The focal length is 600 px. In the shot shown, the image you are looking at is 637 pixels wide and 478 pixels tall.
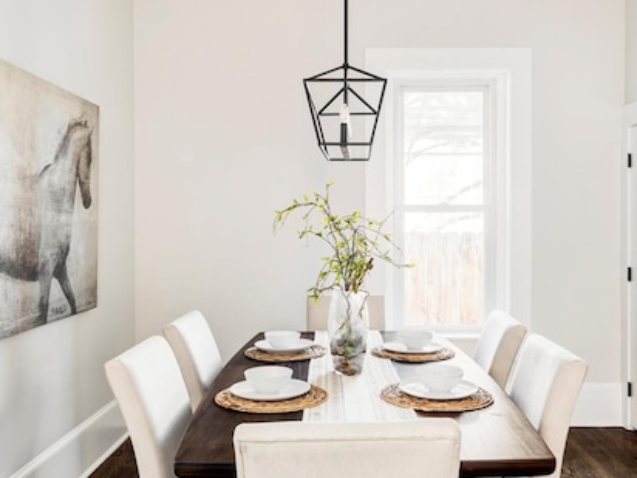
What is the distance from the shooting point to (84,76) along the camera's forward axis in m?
3.19

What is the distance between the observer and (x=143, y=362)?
1.80 metres

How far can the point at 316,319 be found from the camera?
3.29 metres

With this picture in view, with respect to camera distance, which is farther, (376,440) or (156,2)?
(156,2)

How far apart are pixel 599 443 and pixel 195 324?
2492 millimetres

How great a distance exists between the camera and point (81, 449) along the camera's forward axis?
3.14 metres

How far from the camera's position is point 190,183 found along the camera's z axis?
3.93m

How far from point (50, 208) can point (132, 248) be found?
3.87 feet

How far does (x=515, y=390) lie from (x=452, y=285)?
6.42ft

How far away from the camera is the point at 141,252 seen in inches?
156

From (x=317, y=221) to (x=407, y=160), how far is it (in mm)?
740

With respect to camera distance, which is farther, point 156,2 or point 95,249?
point 156,2

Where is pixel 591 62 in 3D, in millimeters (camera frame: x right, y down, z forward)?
(1729, -1117, 3735)

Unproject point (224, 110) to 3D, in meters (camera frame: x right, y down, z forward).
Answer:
(-0.60, -0.83, 3.90)

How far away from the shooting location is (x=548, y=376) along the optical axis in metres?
1.79

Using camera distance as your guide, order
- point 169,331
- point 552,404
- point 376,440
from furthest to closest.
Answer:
point 169,331
point 552,404
point 376,440

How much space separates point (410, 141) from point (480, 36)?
0.79 meters

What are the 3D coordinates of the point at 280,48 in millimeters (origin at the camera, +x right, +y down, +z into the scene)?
(-240, -1219, 3867)

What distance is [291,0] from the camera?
3.85 m

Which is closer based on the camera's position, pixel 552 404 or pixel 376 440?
pixel 376 440

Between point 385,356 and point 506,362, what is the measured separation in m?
0.49

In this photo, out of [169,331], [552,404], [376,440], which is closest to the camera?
[376,440]

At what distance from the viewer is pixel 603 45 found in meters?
3.73
